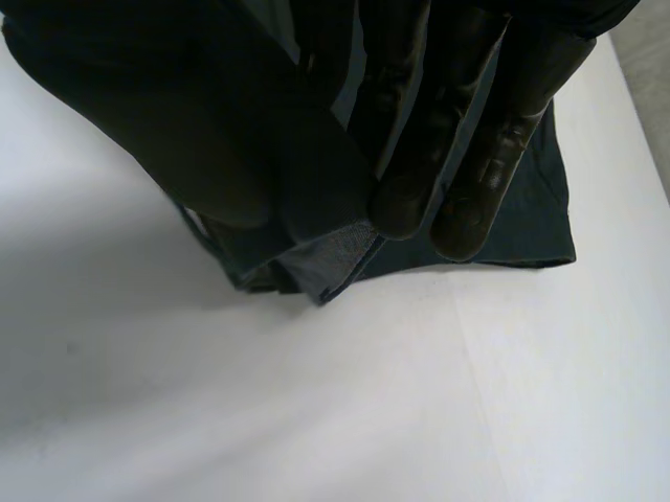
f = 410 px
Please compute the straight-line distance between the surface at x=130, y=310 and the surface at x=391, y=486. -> 16.2cm.
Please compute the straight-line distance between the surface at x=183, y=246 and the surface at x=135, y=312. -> 3.7cm.
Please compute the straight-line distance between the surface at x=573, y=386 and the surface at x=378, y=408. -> 21.3cm.
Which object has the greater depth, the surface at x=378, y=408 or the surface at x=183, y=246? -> The surface at x=378, y=408.
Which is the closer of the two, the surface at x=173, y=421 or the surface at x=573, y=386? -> The surface at x=173, y=421.
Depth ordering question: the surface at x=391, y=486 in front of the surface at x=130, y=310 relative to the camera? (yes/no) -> No.
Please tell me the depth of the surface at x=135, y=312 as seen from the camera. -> 17.7cm.
